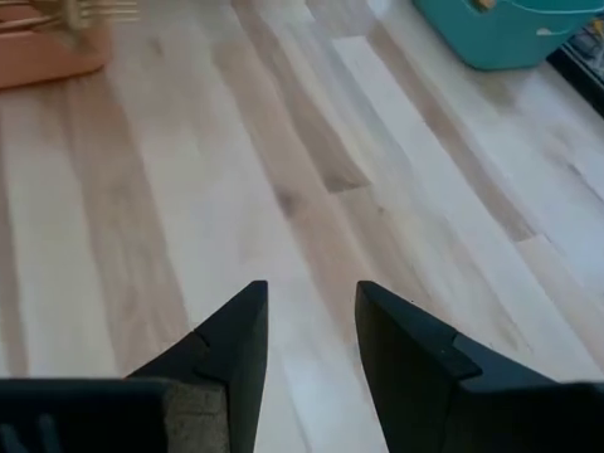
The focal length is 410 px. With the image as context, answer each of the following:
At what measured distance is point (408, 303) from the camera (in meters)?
0.09

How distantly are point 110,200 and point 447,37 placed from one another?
40.6 cm

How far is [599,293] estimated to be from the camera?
1.111 ft

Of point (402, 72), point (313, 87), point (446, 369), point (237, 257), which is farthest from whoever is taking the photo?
point (402, 72)

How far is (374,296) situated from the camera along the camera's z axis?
0.311 ft

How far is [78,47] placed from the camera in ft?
1.00

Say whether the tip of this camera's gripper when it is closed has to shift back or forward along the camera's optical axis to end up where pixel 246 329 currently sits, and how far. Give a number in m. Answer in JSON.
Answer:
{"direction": "back", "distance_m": 0.034}

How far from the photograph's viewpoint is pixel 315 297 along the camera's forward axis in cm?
27.9

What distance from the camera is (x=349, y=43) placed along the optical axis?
440 mm

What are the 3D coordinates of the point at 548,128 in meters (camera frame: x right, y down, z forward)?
(0.256, -0.102, 0.440)

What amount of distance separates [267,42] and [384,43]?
0.438 feet

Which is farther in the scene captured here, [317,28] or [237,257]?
[317,28]

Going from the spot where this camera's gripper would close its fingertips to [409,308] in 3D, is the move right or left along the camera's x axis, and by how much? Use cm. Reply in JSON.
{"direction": "right", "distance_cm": 1.8}

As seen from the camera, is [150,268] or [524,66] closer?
[150,268]

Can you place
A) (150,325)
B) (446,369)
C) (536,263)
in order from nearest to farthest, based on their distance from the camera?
(446,369) < (150,325) < (536,263)

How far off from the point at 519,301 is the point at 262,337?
286mm

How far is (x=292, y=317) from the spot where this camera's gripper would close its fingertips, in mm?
165

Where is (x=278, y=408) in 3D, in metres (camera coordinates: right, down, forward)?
(-0.014, 0.106, 0.238)

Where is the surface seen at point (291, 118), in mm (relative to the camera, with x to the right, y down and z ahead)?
(-10, -95, 362)

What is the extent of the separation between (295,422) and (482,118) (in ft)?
1.13

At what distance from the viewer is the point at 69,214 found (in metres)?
0.27

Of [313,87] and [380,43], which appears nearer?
[313,87]

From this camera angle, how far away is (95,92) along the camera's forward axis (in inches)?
12.86

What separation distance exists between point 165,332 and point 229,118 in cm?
18.8

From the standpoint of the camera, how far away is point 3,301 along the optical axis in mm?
230

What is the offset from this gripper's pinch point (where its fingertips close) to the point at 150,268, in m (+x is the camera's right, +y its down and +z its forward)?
(-0.104, 0.009, 0.152)

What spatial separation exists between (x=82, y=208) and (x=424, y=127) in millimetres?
306
